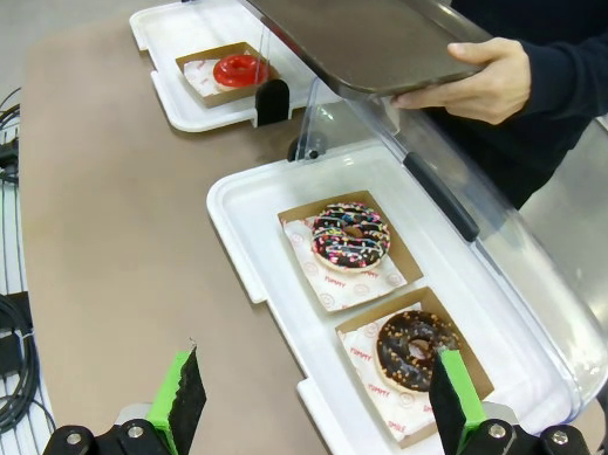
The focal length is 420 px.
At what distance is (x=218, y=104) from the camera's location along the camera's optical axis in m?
0.642

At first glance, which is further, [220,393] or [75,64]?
[75,64]

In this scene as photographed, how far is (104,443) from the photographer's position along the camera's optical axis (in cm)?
8.9

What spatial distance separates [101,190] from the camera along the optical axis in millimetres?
543

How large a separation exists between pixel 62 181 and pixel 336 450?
0.506 m

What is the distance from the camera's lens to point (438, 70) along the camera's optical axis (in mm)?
374

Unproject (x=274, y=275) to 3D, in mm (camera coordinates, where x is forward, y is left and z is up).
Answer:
(486, 34, -55)

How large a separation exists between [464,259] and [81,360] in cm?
48.7

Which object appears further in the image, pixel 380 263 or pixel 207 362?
pixel 380 263

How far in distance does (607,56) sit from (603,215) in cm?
212.1

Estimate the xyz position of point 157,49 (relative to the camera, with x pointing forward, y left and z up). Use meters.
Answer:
(0.739, 0.283, 0.346)

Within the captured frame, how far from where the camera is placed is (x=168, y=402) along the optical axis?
10.5 cm

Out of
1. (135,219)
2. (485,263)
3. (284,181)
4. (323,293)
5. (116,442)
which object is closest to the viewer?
(116,442)

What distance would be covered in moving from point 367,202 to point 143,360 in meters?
0.329

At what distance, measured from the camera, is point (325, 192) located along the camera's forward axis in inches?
22.25

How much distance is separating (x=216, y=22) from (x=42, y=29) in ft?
7.858

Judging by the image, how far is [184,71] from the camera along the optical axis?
26.85 inches

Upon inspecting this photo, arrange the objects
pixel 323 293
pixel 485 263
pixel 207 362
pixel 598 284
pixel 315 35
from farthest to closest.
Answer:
1. pixel 598 284
2. pixel 323 293
3. pixel 207 362
4. pixel 315 35
5. pixel 485 263

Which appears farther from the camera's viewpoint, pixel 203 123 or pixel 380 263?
pixel 203 123

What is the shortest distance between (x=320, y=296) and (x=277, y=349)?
0.077 meters

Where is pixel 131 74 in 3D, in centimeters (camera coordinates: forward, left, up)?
(70.3, 31.7, 28.5)

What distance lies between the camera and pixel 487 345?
0.466 metres

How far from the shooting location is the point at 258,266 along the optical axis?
1.606 ft
